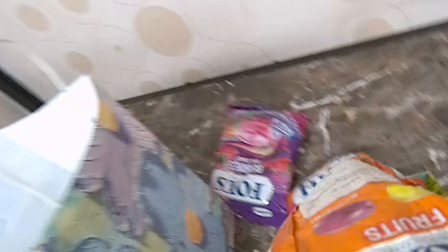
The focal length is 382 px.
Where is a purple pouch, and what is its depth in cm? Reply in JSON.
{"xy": [259, 166], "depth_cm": 49.3}
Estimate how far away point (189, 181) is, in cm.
42.3
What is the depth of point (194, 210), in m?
0.41
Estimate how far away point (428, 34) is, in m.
0.51
